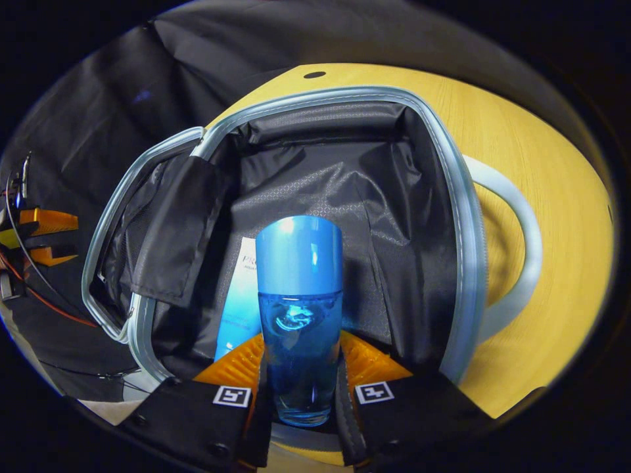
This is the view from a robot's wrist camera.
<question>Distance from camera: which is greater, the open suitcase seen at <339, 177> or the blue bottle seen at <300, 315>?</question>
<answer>the open suitcase</answer>
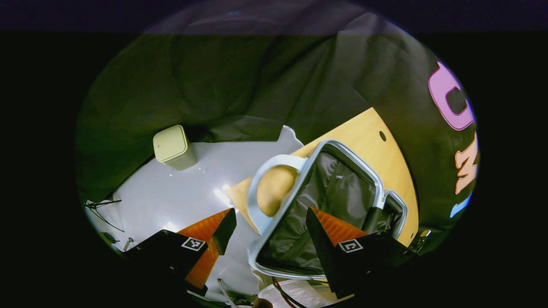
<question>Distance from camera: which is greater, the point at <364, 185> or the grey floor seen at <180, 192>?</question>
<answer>the grey floor seen at <180, 192></answer>
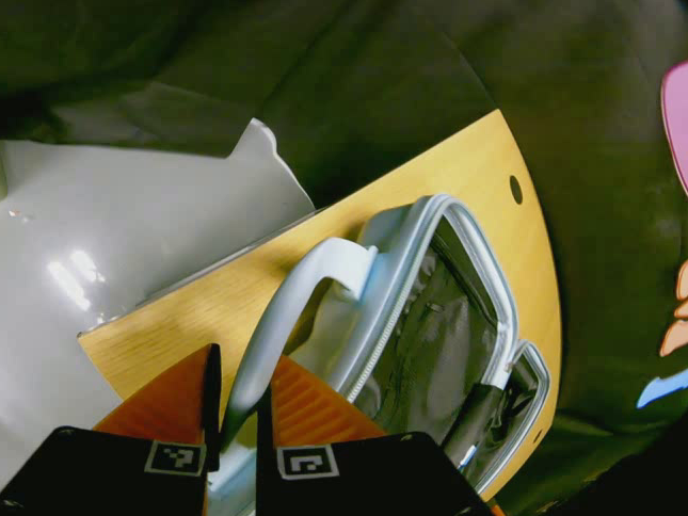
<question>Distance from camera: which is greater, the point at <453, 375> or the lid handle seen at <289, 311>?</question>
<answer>the point at <453, 375></answer>
